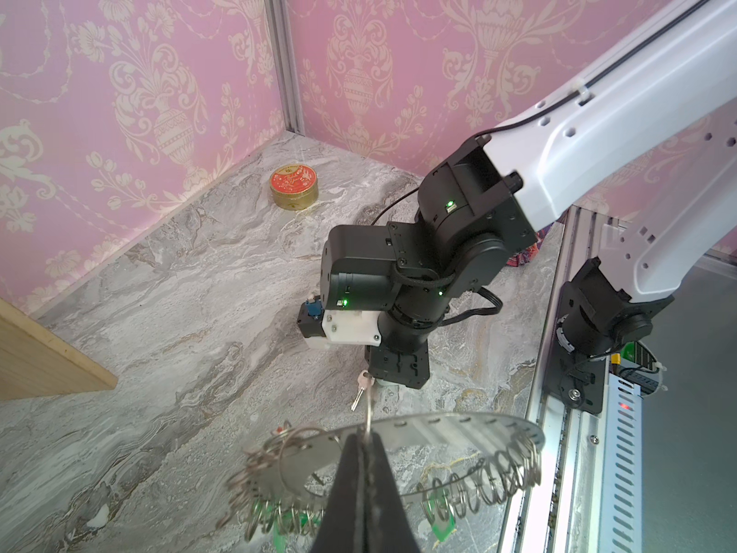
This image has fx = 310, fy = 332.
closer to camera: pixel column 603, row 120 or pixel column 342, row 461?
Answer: pixel column 342, row 461
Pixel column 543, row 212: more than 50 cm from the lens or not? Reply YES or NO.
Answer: NO
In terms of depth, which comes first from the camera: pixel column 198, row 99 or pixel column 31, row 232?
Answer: pixel column 31, row 232
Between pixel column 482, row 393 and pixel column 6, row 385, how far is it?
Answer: 61.1 cm
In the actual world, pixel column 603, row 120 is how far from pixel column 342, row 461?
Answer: 21.9 cm
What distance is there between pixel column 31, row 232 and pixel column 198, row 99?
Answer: 35.6 cm
